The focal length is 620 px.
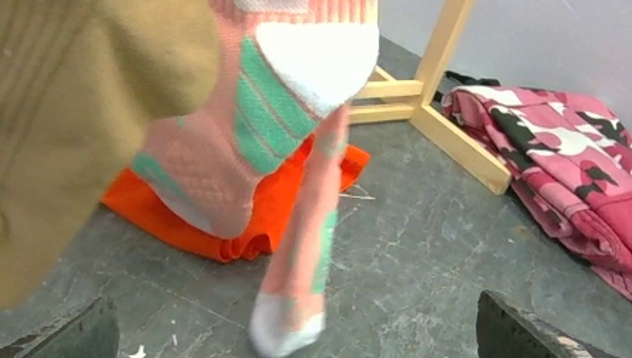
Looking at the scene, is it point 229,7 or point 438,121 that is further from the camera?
point 438,121

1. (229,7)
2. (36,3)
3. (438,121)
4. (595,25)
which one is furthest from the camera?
(595,25)

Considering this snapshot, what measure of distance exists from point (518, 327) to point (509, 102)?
0.56 meters

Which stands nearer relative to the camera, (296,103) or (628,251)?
(296,103)

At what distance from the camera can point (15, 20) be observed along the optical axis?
0.22m

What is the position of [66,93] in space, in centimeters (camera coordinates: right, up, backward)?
(-9.1, 3.1, -22.5)

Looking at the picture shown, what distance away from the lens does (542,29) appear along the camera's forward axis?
78.3 centimetres

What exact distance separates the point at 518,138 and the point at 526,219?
0.08 m

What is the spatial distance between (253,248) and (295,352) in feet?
0.28

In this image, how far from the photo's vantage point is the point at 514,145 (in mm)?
591

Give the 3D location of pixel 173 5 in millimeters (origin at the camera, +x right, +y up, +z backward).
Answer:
(-52, 62, -228)

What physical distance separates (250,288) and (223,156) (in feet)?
0.35

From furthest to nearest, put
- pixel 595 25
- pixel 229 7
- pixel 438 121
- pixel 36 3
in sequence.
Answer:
pixel 595 25 → pixel 438 121 → pixel 229 7 → pixel 36 3

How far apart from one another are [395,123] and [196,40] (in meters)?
0.43

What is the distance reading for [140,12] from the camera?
0.720ft

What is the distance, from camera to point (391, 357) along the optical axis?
375 mm

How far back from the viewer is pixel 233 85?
0.30 meters

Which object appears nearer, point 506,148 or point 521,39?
point 506,148

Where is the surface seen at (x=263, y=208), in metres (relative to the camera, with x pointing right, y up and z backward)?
(-0.037, -0.021, -0.437)

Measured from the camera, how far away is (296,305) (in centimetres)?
34.2

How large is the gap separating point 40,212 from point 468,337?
28.3 centimetres

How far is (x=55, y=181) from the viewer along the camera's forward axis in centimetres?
24.2

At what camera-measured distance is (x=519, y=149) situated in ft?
1.92
